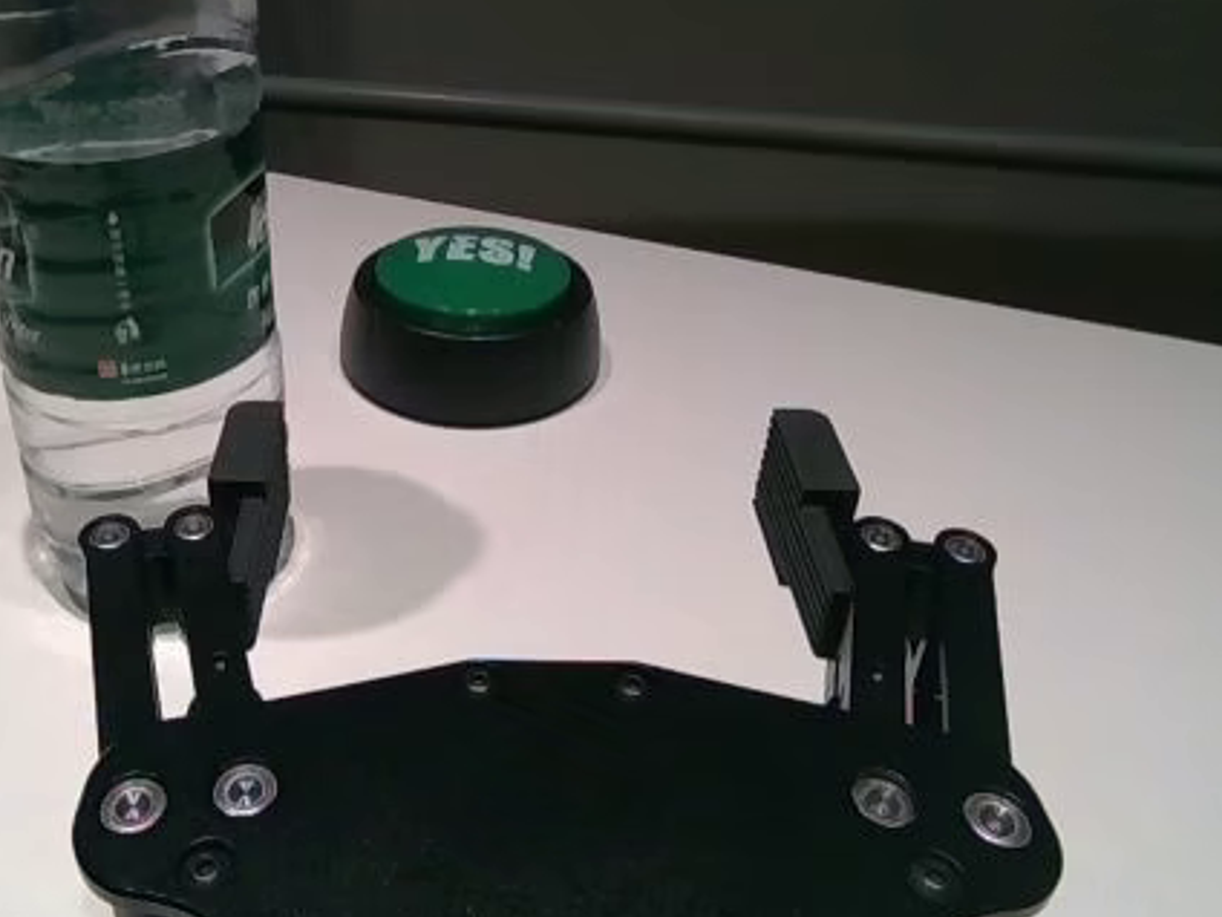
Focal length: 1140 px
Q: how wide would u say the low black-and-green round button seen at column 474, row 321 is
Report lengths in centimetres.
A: 8.2 centimetres
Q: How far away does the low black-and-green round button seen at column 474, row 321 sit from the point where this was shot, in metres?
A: 0.346 metres
